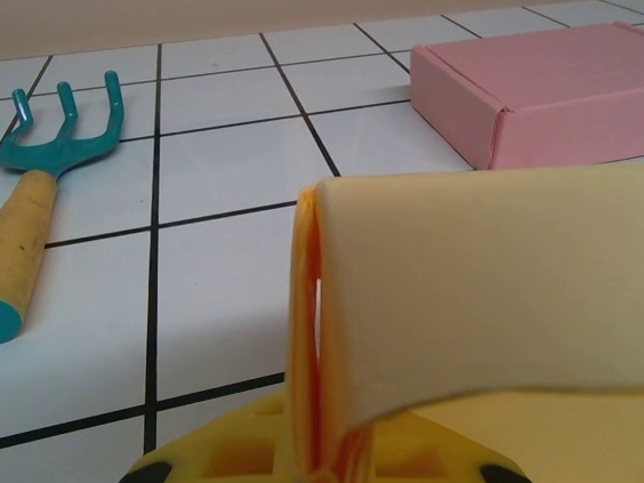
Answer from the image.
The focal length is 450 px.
From this vantage point, how far off is the spot at pixel column 236, row 47? Measure in millimeters. Just the number. 429
Let me know the depth of the spot at pixel column 328, row 9. Measure in millimeters. Just the number. 494
Compare the depth of the spot at pixel column 112, row 460 and the spot at pixel column 168, row 265; which is closer to the camera? spot at pixel column 112, row 460
Say which is more distant from the camera: the spot at pixel column 129, row 206 or the spot at pixel column 11, row 37. spot at pixel column 11, row 37
Say the depth of the spot at pixel column 218, row 74. Measure in millimeters. Just the number. 377
